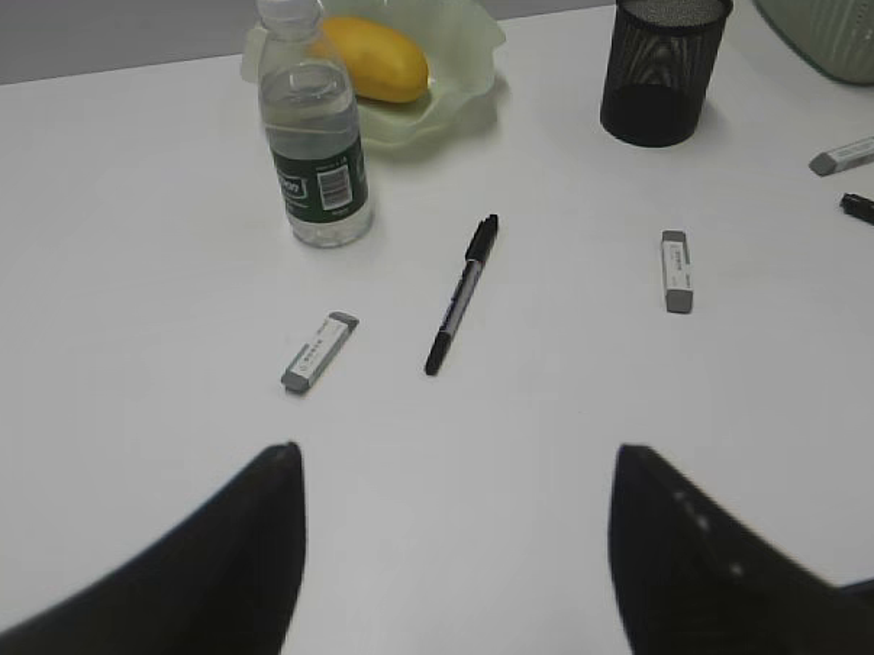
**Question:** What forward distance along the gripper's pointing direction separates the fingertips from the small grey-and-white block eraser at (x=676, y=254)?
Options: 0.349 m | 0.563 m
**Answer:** 0.349 m

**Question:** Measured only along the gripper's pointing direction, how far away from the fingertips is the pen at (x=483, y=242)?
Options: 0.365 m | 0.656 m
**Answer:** 0.365 m

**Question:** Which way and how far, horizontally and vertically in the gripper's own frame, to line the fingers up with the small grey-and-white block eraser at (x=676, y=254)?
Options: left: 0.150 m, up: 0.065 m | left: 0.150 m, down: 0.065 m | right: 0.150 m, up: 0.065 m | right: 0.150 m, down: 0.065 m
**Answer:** right: 0.150 m, down: 0.065 m

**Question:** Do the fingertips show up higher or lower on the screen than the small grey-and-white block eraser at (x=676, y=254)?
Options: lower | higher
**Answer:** lower

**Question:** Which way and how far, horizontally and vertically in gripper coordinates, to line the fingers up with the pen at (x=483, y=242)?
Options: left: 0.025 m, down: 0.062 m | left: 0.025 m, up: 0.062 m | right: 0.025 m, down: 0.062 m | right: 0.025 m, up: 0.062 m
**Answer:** right: 0.025 m, down: 0.062 m

